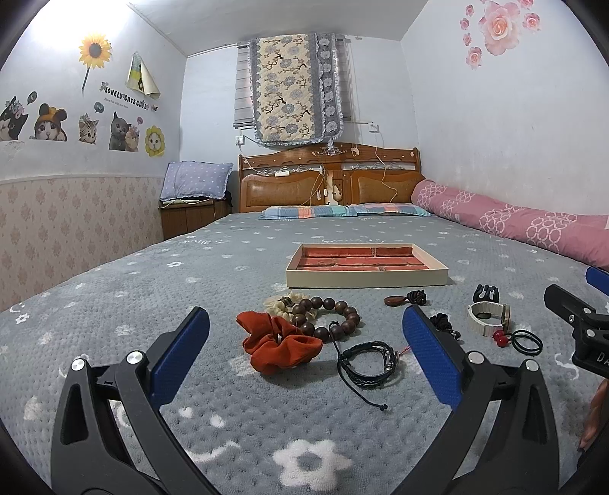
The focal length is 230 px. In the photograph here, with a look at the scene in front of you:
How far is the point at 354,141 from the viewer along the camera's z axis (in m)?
2.121

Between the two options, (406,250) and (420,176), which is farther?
(420,176)

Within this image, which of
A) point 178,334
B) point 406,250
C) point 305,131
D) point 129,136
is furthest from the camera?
point 305,131

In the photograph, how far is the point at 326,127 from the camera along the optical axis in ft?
6.469

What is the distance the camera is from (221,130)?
213.9 centimetres

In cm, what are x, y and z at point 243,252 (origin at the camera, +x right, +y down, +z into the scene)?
(-19.6, 3.2, 73.5)

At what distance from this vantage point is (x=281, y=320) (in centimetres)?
26.7

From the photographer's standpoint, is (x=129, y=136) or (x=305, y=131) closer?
(x=129, y=136)

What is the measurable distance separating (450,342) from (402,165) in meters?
2.386

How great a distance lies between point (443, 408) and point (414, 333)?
134 millimetres

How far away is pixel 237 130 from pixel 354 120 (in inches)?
46.34

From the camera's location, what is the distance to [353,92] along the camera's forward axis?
2.013 meters

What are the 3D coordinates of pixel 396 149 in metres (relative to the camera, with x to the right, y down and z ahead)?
(0.913, -0.921, 2.092)

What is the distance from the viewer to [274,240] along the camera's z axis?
939 millimetres

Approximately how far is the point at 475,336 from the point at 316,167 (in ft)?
6.805

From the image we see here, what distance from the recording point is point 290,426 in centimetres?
14.6

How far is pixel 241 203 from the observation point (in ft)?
6.871
